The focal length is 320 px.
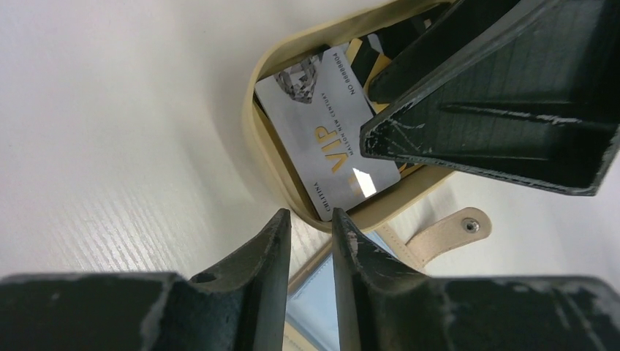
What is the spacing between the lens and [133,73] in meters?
0.162

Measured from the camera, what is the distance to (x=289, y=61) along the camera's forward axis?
0.561ft

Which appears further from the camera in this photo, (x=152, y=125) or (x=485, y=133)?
(x=152, y=125)

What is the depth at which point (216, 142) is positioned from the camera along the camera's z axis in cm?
17.5

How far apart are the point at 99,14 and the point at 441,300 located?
0.199 m

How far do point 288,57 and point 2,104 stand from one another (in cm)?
13.5

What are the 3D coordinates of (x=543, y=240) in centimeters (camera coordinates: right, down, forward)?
(18.8, 5.2, 25.8)

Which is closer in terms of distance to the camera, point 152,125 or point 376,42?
point 152,125

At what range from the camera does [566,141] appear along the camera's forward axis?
0.356 ft

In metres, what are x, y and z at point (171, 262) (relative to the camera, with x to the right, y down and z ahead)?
(-0.076, 0.045, 0.167)

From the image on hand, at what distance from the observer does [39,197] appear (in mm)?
148

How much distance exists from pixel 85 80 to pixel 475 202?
25.6 centimetres

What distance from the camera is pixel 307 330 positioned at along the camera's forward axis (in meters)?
0.184

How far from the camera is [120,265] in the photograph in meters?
0.159

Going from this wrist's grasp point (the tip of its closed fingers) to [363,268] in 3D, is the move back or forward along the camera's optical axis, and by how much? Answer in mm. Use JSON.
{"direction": "back", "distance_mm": 70}

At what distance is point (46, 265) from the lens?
0.489ft

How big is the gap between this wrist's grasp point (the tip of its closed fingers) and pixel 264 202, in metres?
0.044

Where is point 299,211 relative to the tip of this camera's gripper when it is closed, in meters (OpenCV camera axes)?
(-0.006, 0.000, 0.018)

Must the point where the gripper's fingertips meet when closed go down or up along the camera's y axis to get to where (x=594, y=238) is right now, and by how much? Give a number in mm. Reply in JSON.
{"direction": "down", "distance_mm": 37}

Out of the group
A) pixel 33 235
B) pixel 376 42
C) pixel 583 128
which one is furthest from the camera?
pixel 376 42

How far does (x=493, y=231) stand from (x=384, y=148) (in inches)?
6.48

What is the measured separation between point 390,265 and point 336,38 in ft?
0.442

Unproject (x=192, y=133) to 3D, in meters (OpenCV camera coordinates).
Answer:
(-0.066, -0.023, 0.171)

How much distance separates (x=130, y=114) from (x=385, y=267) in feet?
0.491

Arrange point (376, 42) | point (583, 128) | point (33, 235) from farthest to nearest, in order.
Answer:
point (376, 42) > point (33, 235) > point (583, 128)

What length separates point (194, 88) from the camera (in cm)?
17.2

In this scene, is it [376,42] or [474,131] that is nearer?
[474,131]
